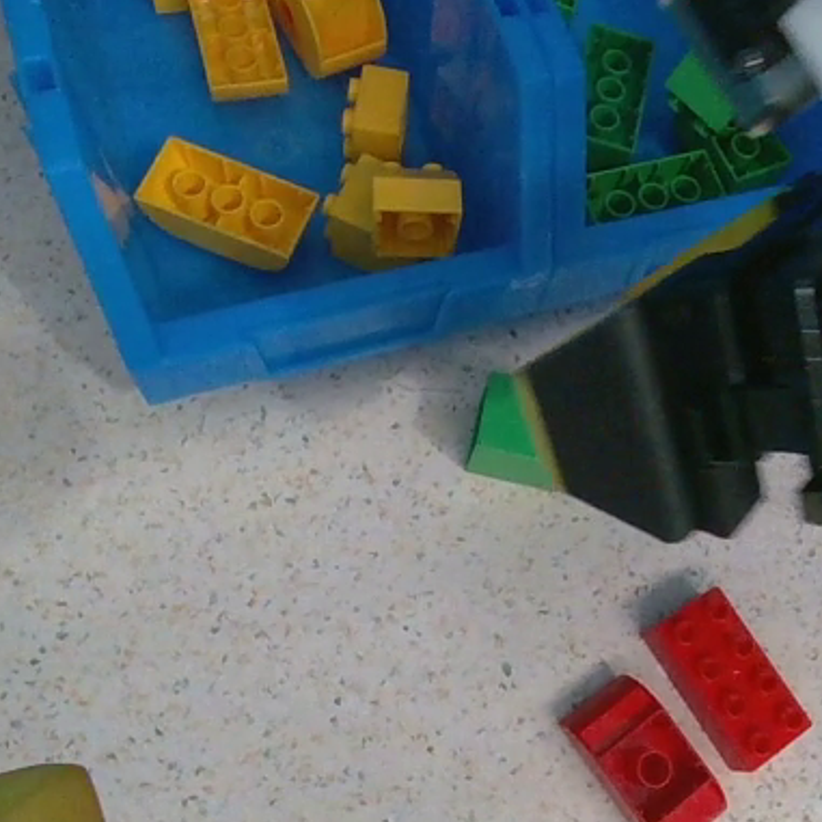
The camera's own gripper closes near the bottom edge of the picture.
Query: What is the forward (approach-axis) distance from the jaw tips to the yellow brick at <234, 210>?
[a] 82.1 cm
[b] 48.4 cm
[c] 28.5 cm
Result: [c]
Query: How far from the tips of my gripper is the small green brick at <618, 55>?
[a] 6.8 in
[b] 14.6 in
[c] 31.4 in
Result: [b]
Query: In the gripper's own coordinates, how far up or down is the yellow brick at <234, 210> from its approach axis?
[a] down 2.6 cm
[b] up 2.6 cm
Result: [b]
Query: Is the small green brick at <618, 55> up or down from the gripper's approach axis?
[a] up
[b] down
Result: [a]
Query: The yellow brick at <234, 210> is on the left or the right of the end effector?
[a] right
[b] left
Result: [b]
